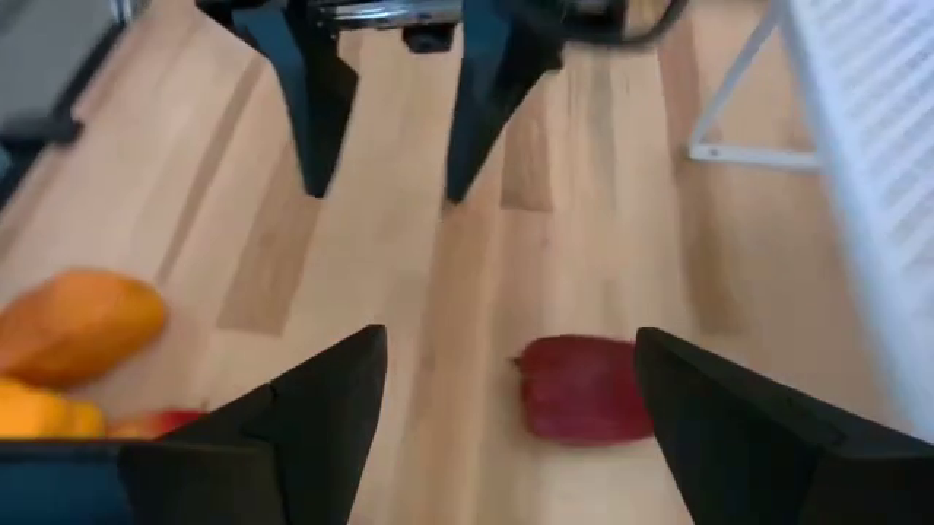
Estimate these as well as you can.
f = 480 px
If you average the pixel positions of the red fruit at <581, 398> and the larger yellow fruit at <89, 318>, is the result to the right or left of the red fruit at <581, 398>?
A) left
B) right
A
If the gripper pulled the red fruit at <581, 398> sideways toward itself, which way would the red fruit at <581, 398> slide, right or left, from the camera's view?
A) left
B) right
A
Would tapping the larger yellow fruit at <89, 318> from the right move it closer to the middle of the image?
A) yes
B) no
B
